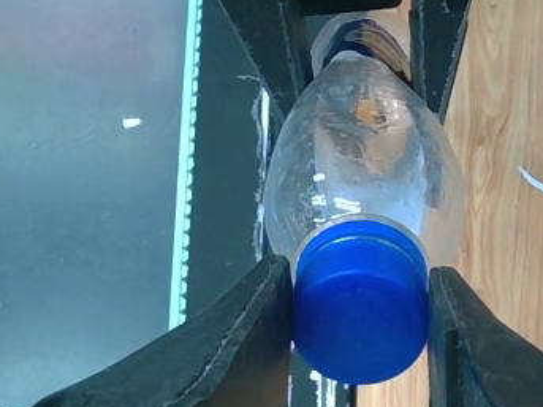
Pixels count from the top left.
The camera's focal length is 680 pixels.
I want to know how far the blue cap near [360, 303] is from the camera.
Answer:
Estimated at 0.132 meters.
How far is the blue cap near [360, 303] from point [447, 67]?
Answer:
0.104 meters
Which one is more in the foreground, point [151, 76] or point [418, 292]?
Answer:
Point [418, 292] sits closer.
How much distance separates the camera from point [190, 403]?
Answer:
The camera is 0.078 meters from point [190, 403].
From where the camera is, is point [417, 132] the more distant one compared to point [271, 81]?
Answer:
No.
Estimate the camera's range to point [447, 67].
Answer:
About 0.207 meters.
